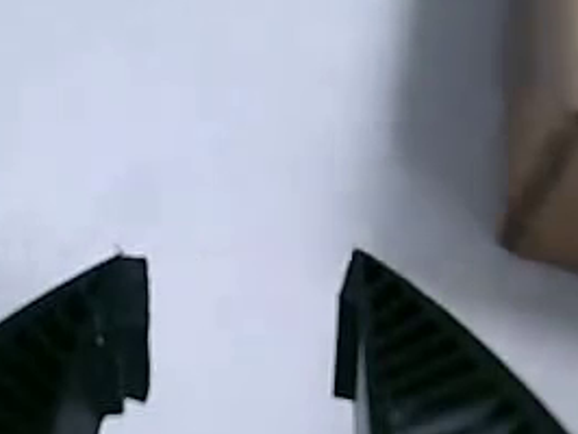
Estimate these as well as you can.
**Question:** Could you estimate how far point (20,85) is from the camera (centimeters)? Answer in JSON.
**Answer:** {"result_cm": 25.5}

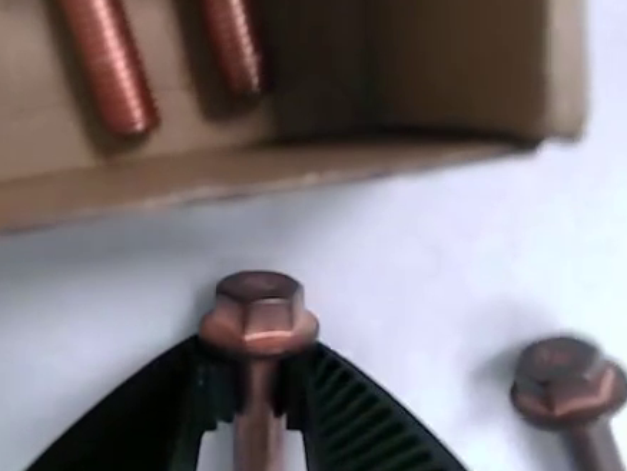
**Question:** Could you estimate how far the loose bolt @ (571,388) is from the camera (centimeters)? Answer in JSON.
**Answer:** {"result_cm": 12.0}

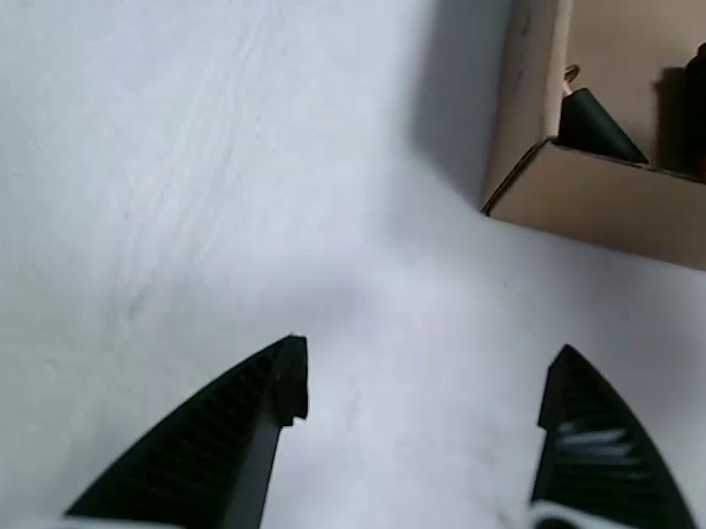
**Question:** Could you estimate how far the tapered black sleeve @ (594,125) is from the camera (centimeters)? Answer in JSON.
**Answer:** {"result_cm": 19.7}

